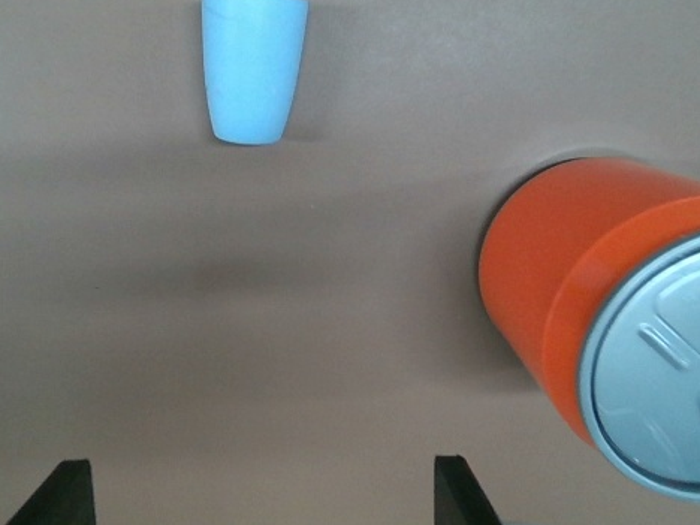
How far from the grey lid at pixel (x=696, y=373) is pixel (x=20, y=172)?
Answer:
521 millimetres.
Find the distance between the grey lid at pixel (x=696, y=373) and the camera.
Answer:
326 millimetres.
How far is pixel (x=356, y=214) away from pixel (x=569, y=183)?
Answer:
170 millimetres.
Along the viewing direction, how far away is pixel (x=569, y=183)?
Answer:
433 millimetres.
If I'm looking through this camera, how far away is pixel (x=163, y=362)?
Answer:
543 millimetres.
